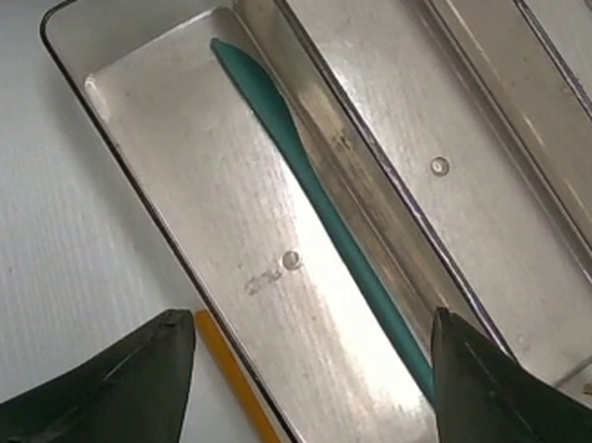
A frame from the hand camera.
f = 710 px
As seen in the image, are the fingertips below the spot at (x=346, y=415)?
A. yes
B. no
B.
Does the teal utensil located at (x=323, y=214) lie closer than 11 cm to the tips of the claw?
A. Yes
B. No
B.
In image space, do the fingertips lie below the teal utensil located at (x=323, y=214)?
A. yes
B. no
A.
